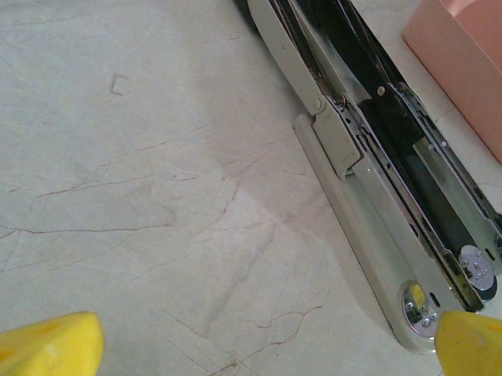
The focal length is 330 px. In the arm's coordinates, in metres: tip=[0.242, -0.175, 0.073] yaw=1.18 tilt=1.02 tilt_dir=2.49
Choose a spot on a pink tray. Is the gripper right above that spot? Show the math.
Pink tray: at (443, 34)
Going straight down, the gripper lands at: (216, 350)
Gap right in the image ≈ 0.166 m
Gap up in the image ≈ 0.243 m
Image right, in the arm's axes = (cos(yaw), sin(yaw)) = (cos(1.18), sin(1.18)) = (0.381, 0.925)
Image up, in the arm's axes = (-sin(yaw), cos(yaw)) = (-0.925, 0.381)
Move = gap right · image right + gap up · image up = 0.166 · (0.381, 0.925) + 0.243 · (-0.925, 0.381) = (-0.162, 0.246) m
Goal = tip + move = (0.242, -0.175) + (-0.162, 0.246) = (0.080, 0.071) m
Length of the move = √((-0.162)² + 0.246²) = 0.295 m
Lined up (within 0.02 m)? 0.295 ≥ 0.02, so no
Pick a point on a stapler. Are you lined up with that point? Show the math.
Stapler: at (432, 245)
Going straight down, the gripper lands at: (216, 350)
Gap right in the image ≈ 0.101 m
Gap up in the image ≈ 0.049 m
Image right, in the arm's axes = (cos(yaw), sin(yaw)) = (cos(1.18), sin(1.18)) = (0.381, 0.925)
Image up, in the arm's axes = (-sin(yaw), cos(yaw)) = (-0.925, 0.381)
Move = gap right · image right + gap up · image up = 0.101 · (0.381, 0.925) + 0.049 · (-0.925, 0.381) = (-0.007, 0.112) m
Goal = tip + move = (0.242, -0.175) + (-0.007, 0.112) = (0.235, -0.063) m
Length of the move = √((-0.007)² + 0.112²) = 0.112 m
Lined up (within 0.02 m)? 0.112 ≥ 0.02, so no
